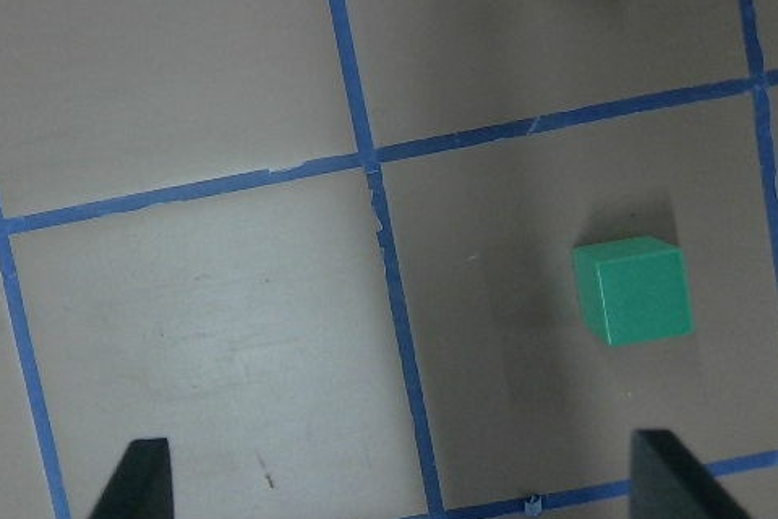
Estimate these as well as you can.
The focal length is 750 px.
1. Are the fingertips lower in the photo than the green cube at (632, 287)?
Yes.
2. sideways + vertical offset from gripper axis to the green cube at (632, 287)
Shift 15.2 cm to the right and 3.2 cm down.
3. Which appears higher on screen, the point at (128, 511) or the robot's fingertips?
In the shot, the robot's fingertips appear higher than the point at (128, 511).
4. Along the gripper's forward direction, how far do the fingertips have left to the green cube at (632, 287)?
About 26.2 cm along the axis.
